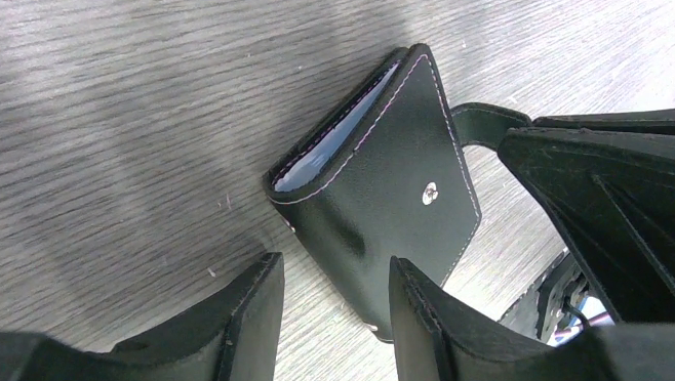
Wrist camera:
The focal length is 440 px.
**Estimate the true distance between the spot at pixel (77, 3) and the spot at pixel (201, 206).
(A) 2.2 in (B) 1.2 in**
A

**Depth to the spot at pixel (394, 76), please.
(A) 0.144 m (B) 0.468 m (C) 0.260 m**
A

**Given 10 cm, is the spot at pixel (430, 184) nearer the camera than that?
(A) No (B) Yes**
A

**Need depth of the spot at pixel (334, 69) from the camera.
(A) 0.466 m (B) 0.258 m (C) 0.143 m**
C

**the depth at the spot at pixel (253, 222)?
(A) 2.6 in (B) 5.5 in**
B

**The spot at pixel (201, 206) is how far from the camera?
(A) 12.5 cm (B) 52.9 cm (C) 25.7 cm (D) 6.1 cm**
A

